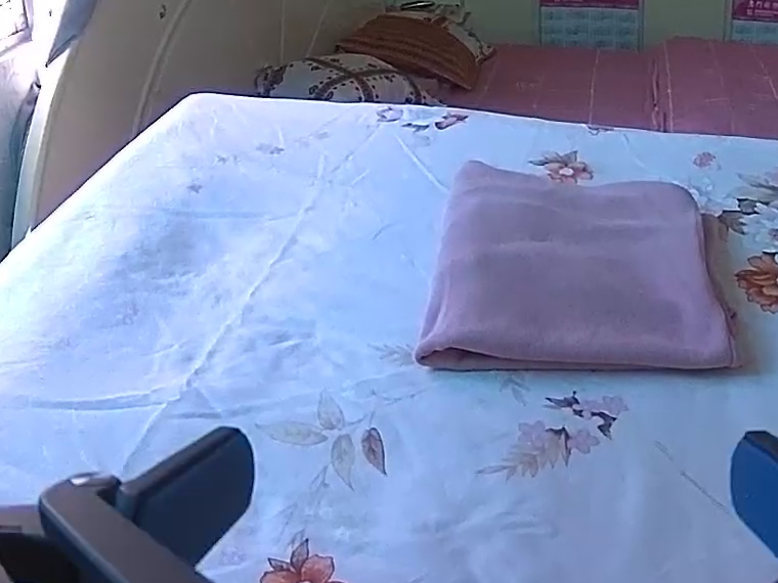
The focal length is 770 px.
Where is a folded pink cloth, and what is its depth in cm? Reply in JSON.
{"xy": [579, 269], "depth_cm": 61.4}
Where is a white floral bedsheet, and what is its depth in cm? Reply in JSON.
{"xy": [189, 300], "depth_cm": 63.1}
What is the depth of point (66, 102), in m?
1.07
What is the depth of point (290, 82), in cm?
172.7
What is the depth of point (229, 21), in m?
1.59
